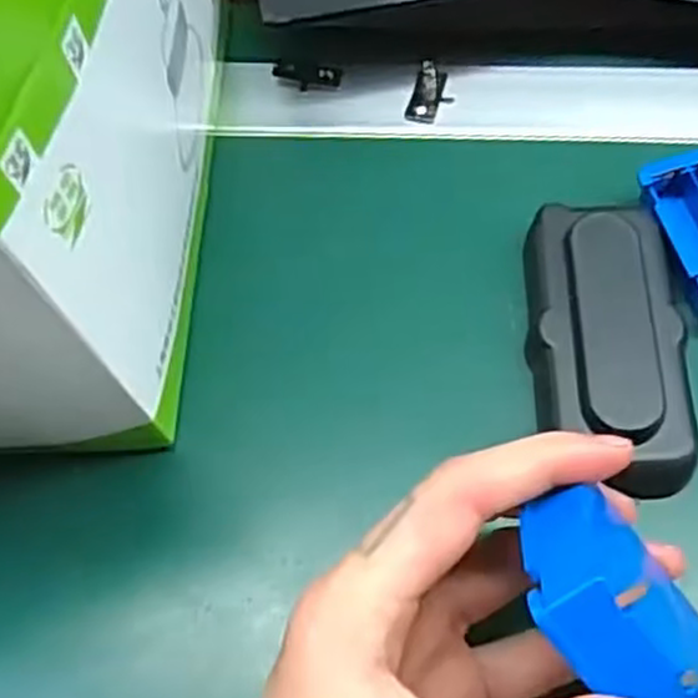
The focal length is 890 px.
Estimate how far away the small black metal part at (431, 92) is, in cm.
37.0
